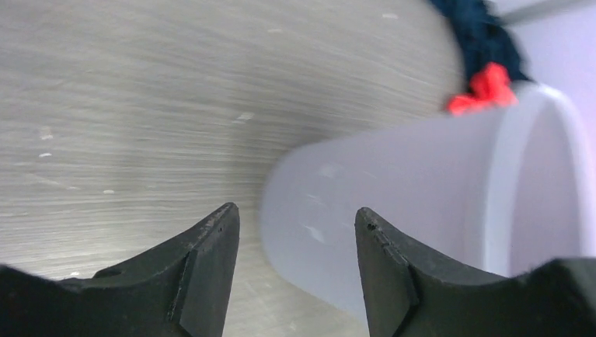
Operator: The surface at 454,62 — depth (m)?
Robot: Roughly 0.735 m
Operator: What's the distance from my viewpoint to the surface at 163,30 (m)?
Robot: Roughly 0.338 m
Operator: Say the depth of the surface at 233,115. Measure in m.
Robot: Roughly 0.387 m
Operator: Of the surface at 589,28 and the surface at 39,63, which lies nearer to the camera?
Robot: The surface at 39,63
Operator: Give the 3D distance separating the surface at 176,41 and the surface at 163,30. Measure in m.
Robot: Roughly 0.015 m
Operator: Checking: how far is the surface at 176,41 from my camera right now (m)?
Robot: Roughly 0.346 m
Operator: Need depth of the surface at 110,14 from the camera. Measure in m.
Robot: Roughly 0.308 m
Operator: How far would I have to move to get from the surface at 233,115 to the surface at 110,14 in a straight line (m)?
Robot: Roughly 0.150 m
